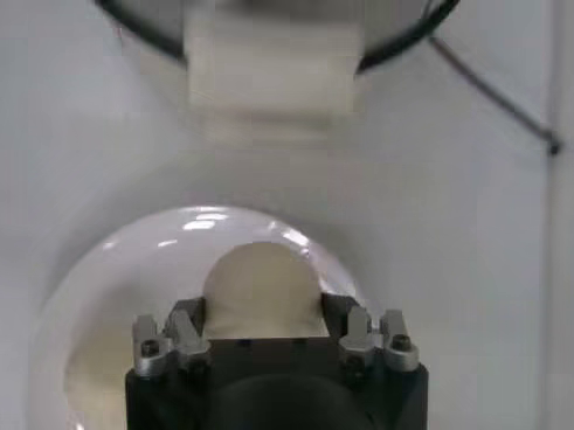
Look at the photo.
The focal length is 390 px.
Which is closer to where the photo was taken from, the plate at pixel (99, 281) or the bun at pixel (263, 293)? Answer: The bun.
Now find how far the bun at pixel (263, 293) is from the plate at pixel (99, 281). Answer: 17.7cm.
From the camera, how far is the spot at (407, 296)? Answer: 38.6cm.
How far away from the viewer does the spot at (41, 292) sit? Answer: 33.4cm.
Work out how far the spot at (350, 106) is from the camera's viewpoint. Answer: 18.7cm.
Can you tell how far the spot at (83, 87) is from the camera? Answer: 35.9cm.
